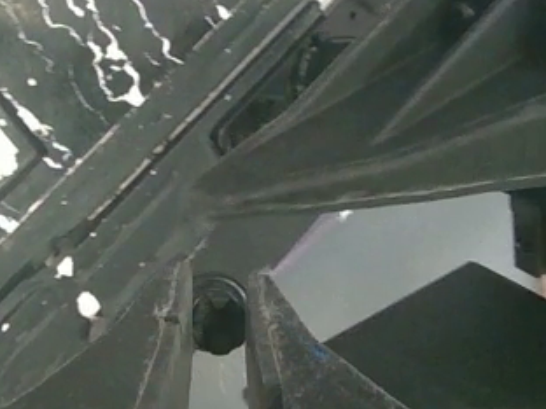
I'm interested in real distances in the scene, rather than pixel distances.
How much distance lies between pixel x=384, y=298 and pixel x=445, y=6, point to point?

around 47.9 cm

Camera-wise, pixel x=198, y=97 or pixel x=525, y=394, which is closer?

pixel x=525, y=394

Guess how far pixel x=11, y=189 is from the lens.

around 38.5 cm

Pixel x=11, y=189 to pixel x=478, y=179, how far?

around 30.2 cm

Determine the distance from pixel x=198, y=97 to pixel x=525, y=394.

around 34.6 cm

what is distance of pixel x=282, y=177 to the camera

around 14.5 cm

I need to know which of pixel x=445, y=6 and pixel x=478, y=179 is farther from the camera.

pixel x=445, y=6

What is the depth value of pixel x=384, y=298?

around 63.3 cm

